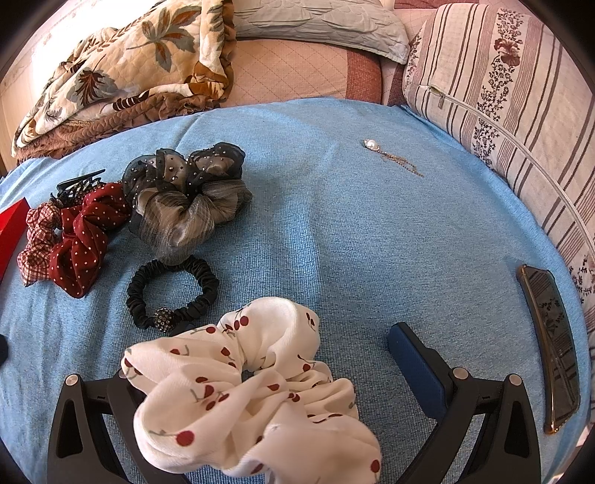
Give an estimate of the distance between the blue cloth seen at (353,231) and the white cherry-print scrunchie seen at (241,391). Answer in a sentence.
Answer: The distance from the blue cloth seen at (353,231) to the white cherry-print scrunchie seen at (241,391) is 4.9 in.
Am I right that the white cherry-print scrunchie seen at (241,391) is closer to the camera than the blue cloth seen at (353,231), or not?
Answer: Yes
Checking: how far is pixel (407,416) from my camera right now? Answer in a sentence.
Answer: From the lens, pixel (407,416) is about 3.1 in away.
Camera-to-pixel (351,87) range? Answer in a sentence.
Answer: From the viewpoint of this photo, pixel (351,87) is 15.2 in away.
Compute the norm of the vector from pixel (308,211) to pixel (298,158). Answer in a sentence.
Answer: A straight line from pixel (308,211) to pixel (298,158) would be 3.2 in long.
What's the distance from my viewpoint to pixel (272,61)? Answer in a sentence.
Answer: The depth of pixel (272,61) is 13.0 in.
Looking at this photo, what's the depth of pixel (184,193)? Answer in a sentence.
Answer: Relative to the camera, pixel (184,193) sits at a depth of 5.0 in.
